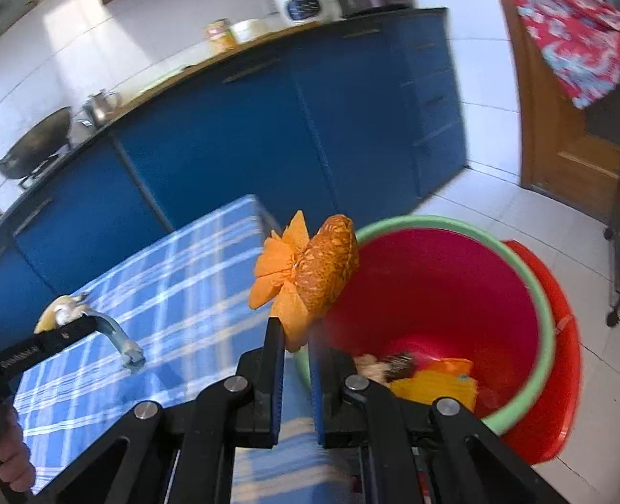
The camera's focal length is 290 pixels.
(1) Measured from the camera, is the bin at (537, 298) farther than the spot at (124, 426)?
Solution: Yep.
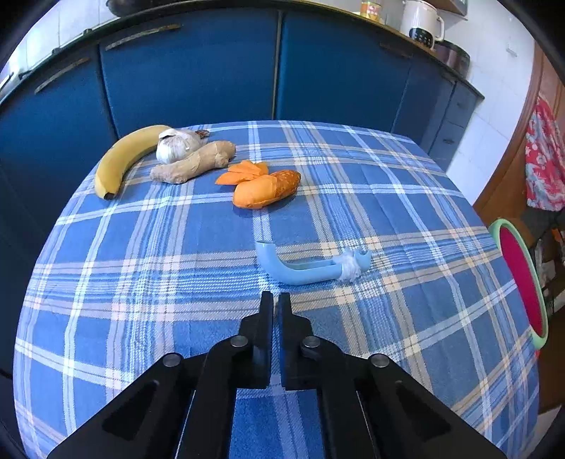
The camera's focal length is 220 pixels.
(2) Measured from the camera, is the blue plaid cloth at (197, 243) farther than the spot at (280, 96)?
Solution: Nope.
